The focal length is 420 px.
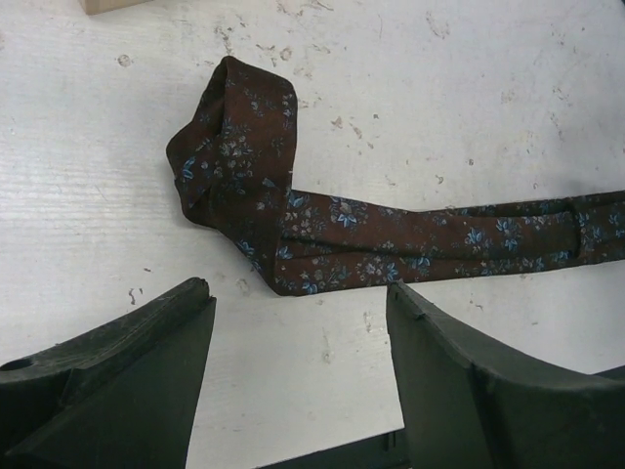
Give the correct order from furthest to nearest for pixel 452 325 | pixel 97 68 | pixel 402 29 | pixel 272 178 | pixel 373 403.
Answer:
1. pixel 402 29
2. pixel 373 403
3. pixel 97 68
4. pixel 272 178
5. pixel 452 325

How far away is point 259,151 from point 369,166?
12.3cm

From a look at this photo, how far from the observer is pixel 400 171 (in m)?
0.311

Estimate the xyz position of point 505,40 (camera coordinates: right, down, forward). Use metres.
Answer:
(0.170, -0.170, 0.371)

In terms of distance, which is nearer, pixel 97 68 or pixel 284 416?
pixel 97 68

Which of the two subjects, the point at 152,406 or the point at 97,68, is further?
the point at 97,68

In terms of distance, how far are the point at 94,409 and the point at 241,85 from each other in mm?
159

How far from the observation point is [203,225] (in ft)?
0.790

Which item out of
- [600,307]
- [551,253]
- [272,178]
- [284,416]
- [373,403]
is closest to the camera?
[272,178]

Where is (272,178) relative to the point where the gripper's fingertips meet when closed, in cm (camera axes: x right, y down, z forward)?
(-1.3, -4.5, 5.2)

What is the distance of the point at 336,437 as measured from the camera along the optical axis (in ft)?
0.897

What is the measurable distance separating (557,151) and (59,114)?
0.399 m

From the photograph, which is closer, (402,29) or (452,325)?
(452,325)

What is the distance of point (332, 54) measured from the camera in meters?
0.293

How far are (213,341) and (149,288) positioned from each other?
4.7cm

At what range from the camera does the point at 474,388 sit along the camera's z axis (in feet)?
0.218

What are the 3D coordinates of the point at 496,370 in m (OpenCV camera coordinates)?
(0.031, 0.023, 0.070)

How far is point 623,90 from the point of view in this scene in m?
0.446

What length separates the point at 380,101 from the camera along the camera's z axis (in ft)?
1.011

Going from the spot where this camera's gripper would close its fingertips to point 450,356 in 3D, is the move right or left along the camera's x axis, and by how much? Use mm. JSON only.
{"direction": "right", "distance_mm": 32}

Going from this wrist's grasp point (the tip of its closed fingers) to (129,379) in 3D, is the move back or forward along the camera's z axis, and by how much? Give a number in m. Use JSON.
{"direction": "back", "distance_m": 0.066}

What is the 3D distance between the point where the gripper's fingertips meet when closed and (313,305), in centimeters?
12.7

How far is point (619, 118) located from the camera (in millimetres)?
439

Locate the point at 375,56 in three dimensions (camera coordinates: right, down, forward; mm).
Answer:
(46, -130, 309)

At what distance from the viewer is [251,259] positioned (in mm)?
237

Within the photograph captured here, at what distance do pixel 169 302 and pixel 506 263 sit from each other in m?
0.300

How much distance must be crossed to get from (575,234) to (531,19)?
202 millimetres
